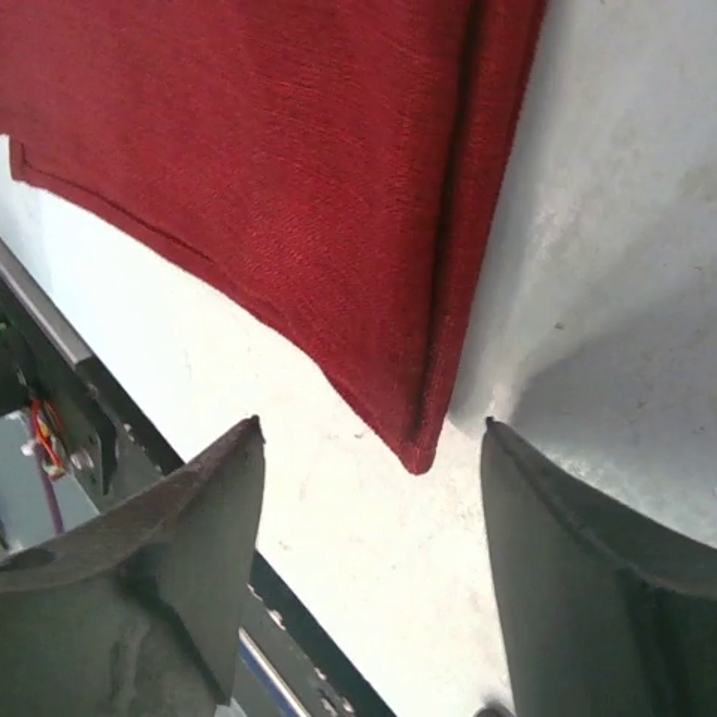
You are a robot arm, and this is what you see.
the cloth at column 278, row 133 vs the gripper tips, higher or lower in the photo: higher
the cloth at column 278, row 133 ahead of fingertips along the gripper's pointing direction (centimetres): 6.0
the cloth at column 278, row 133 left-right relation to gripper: left
